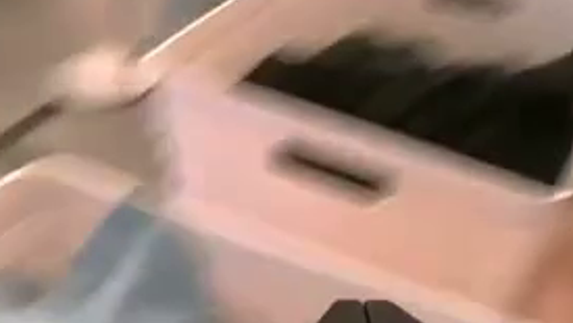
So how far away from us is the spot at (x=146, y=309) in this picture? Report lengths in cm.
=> The camera sees the spot at (x=146, y=309) at a depth of 31.5 centimeters.
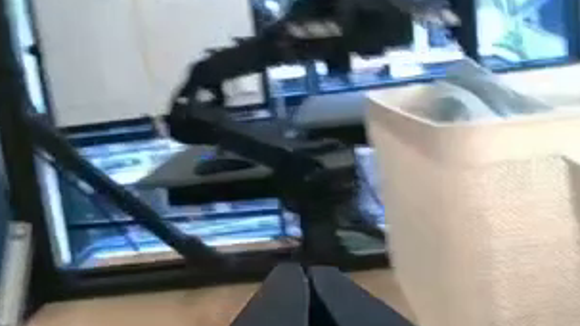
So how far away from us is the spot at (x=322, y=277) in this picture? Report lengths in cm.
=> The camera sees the spot at (x=322, y=277) at a depth of 9.7 centimeters.
